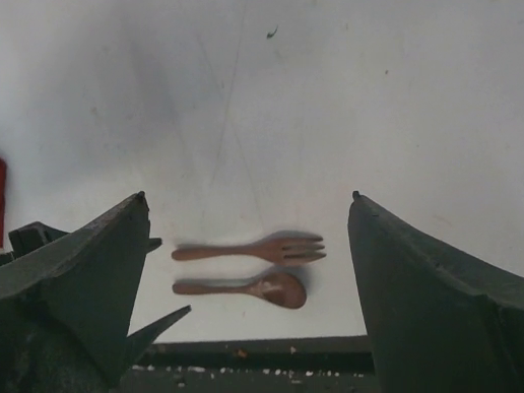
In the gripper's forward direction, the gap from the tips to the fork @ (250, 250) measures 0.094m.
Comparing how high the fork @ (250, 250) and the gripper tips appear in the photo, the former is lower.
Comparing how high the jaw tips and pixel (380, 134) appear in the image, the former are lower.
